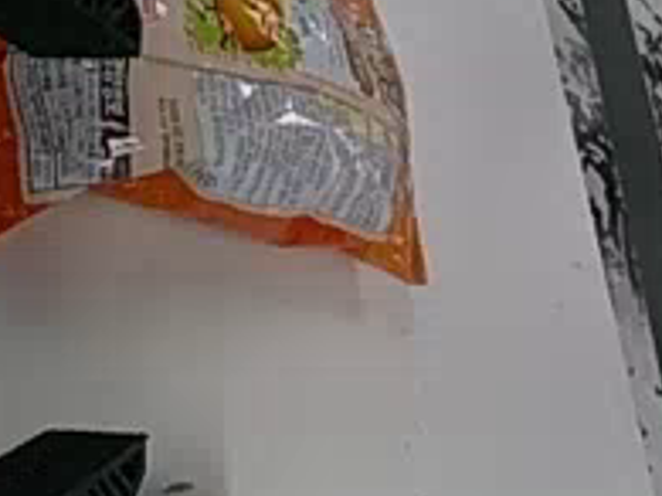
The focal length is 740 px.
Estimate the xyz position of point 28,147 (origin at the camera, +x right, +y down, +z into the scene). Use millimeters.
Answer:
(-104, -35, 268)

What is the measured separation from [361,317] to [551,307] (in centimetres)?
16.7

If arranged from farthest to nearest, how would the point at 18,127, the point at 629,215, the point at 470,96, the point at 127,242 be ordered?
the point at 629,215
the point at 470,96
the point at 127,242
the point at 18,127

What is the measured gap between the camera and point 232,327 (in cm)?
34.1

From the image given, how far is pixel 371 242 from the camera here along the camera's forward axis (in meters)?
0.351

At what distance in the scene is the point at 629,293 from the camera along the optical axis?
195.8 centimetres

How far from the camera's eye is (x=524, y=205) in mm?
503

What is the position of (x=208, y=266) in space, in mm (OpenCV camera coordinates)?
(-54, 8, 343)

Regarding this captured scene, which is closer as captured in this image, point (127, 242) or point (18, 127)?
point (18, 127)

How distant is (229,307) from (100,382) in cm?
6.7

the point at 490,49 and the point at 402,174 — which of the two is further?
the point at 490,49

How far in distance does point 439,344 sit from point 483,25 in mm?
260

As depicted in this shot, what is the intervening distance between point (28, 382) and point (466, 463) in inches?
9.00

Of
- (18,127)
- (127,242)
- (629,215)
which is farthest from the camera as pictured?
(629,215)

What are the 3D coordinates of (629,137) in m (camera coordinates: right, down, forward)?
(0.949, -0.351, 2.249)

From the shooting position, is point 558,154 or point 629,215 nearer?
point 558,154

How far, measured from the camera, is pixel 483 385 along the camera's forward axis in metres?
0.427

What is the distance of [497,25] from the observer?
0.552 m

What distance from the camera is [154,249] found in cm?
33.0

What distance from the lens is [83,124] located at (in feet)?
0.872

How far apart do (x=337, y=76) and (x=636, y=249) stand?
193.8cm

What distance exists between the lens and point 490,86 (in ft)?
1.712

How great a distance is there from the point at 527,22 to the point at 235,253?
0.358 m
